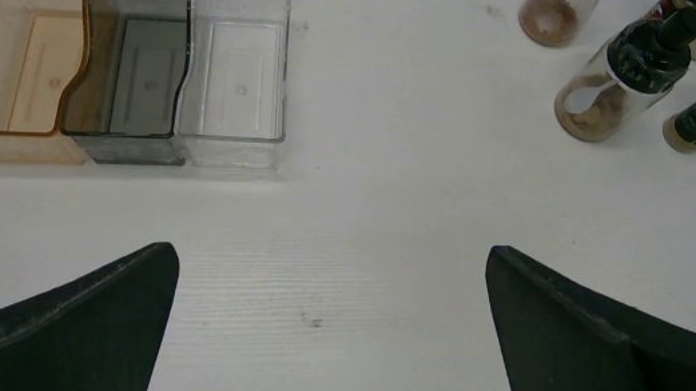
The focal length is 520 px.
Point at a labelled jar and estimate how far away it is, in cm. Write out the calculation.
Location: (637, 68)
Edge pixels: (609, 43), (657, 101)
Size in pixels = sqrt((657 - 609)^2 + (101 - 43)^2) = 75 px
Actual size: about 5.9 cm
Distance from the camera = focal length * actual size / size in pixels = 520 * 5.9 / 75 = 40.9 cm
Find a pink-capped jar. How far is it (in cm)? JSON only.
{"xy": [560, 6], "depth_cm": 47.9}
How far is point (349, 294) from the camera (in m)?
0.413
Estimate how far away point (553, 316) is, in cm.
9.9
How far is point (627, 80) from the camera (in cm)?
40.4
